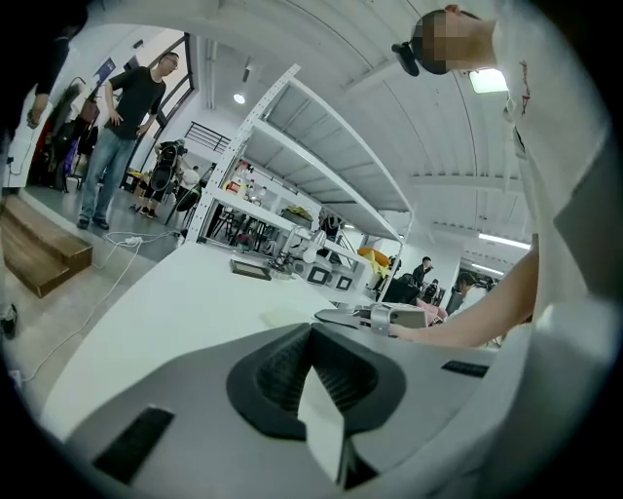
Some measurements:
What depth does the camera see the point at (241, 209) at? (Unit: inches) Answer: Close to 25.9in.
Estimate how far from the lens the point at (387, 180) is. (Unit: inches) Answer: I'd say 49.2in.
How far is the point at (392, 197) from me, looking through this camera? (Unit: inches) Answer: Roughly 59.3in.
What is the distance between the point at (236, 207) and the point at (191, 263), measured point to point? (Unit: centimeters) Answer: Somewhere around 36.8cm.
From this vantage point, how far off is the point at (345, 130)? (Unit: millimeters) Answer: Its depth is about 857mm.
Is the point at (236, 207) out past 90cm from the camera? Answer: Nope.
